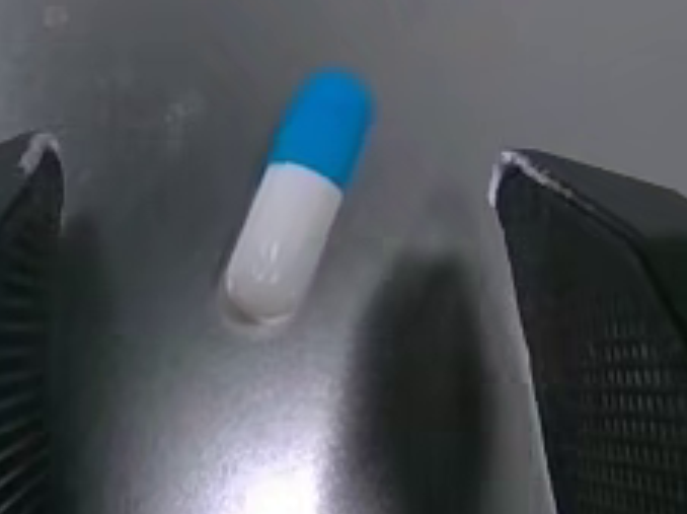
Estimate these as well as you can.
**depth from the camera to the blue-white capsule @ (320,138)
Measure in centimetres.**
11.0 centimetres from the camera.

